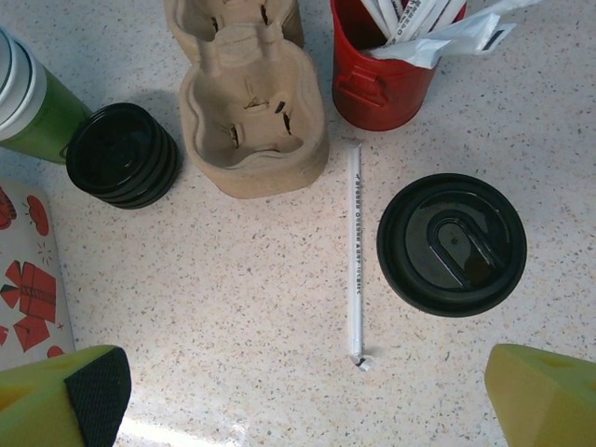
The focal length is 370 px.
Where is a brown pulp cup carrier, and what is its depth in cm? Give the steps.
Position in the image: (253, 115)
Edge pixels: (180, 103), (318, 84)
Size in pixels = √((318 - 180)² + (103 - 84)²) = 139 px
True size ≈ 10.4 cm
Depth = focal length · true size / size in pixels = 370 · 10.4 / 139 = 27.7 cm
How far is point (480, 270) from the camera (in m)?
0.210
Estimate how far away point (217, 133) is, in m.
0.283
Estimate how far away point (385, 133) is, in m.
0.355
